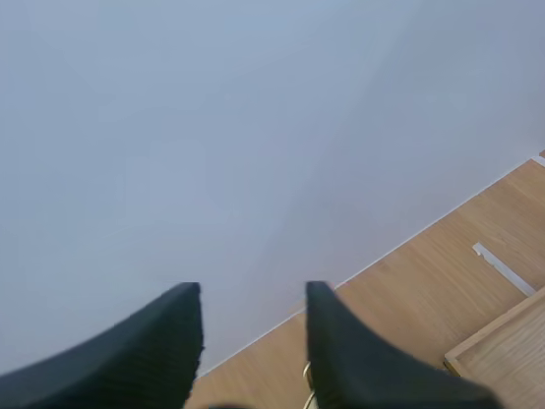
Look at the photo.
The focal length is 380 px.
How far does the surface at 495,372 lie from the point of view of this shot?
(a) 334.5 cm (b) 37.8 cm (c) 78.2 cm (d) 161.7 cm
b
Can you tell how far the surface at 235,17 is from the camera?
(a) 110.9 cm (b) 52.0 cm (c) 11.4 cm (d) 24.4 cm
d
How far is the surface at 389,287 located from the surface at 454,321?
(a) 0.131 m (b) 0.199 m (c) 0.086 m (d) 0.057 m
c
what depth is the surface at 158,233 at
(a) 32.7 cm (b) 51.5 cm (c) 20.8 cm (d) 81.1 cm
a
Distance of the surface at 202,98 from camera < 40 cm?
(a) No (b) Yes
b
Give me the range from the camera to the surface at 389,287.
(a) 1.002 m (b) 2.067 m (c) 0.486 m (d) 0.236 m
c
